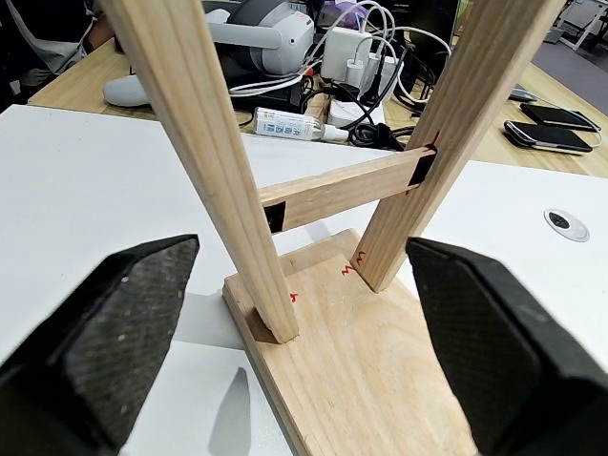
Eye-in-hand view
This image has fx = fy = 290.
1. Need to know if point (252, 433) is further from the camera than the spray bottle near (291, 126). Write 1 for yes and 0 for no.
0
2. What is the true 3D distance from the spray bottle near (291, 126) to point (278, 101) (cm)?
Roughly 7.8 cm.
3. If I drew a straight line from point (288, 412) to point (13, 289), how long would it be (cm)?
Roughly 23.2 cm.
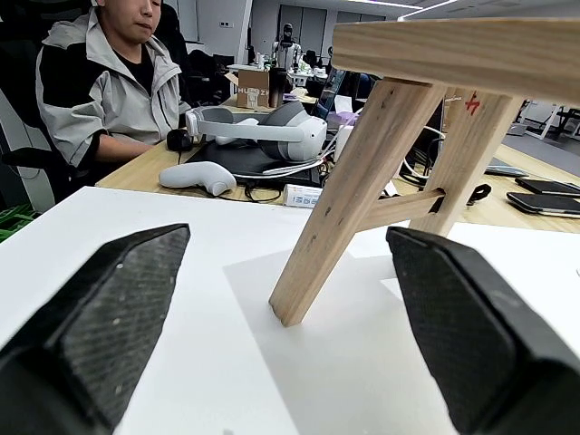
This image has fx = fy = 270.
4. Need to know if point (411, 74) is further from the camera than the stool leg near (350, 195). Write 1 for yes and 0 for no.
0
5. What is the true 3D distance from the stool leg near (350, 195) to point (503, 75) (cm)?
Roughly 9.8 cm.
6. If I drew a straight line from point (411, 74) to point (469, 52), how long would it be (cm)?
Roughly 3.4 cm.
